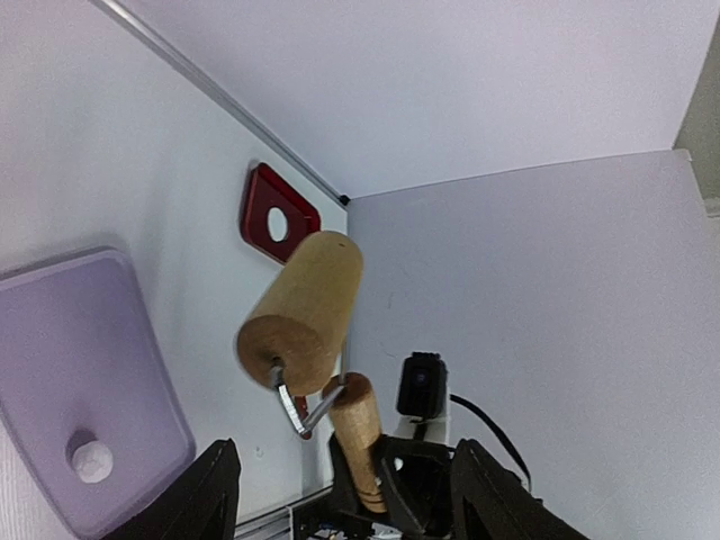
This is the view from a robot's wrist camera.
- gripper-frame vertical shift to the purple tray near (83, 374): Down: 0.171 m
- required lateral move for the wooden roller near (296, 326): Left
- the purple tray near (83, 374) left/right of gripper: Left
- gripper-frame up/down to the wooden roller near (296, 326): Up: 0.006 m
